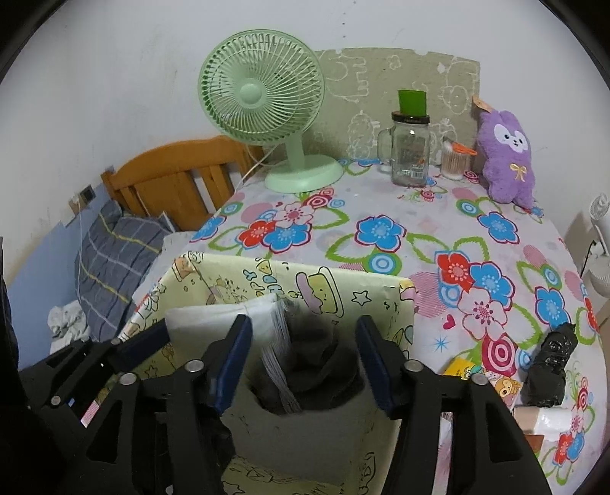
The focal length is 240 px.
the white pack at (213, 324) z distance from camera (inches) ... 6
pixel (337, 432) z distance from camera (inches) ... 6
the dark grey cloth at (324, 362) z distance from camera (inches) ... 7
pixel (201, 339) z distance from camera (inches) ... 5
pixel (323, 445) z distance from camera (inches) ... 6
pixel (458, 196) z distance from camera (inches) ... 14
